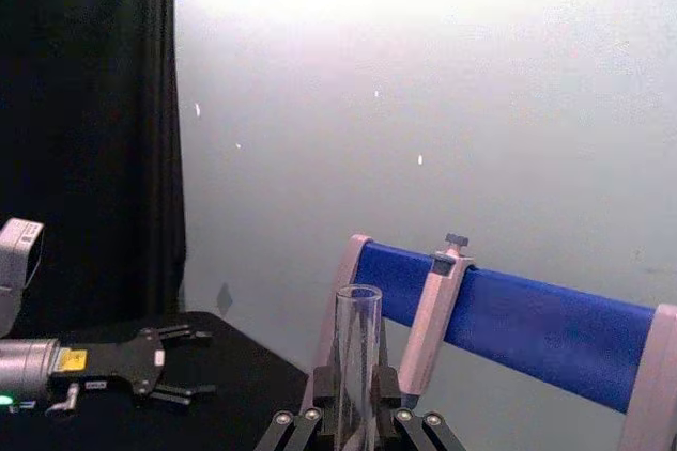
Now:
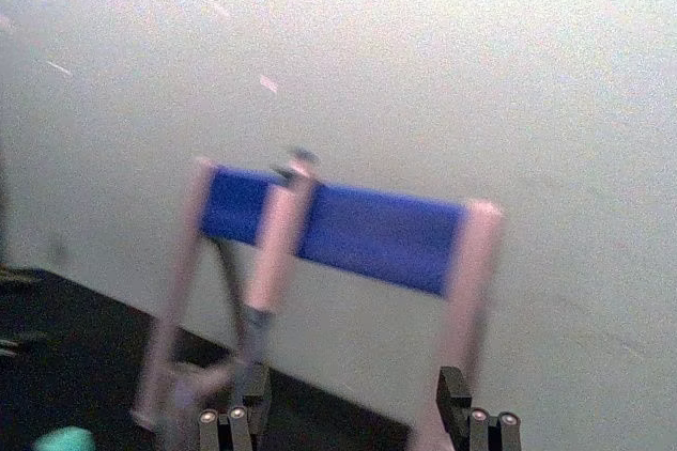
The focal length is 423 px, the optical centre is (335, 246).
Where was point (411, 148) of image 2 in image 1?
[578, 225]
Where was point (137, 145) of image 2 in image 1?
[296, 213]
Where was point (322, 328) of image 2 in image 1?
[470, 410]
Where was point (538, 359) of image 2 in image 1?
out of view
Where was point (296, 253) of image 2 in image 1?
[445, 337]
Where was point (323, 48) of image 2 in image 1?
[477, 124]
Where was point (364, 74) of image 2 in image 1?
[522, 148]
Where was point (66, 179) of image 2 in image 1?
[237, 239]
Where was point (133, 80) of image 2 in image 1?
[296, 157]
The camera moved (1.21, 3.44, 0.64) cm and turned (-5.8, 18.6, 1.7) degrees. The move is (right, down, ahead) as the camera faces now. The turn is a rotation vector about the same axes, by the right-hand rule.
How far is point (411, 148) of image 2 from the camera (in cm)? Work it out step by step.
In image 1: (578, 225)
Lens distortion: small
Corrected for the turn = (578, 225) rotated by (5.8, -18.6, -1.7) degrees = (420, 182)
Parallax in y = 182 - 148 = 34 px
Pixels from centre = 182 - 246 = -64 px
Depth = (focal length * move down - pixels from centre * move ahead) / parallax = (423 * 3.44 - (-64) * 0.64) / 34 = (1455.12 - (-40.96)) / 34 = 1496.08 / 34 = 44.0 cm
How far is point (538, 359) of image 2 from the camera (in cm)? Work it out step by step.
In image 1: out of view, so can't triangulate
Depth by eye ≈ 40.1 cm
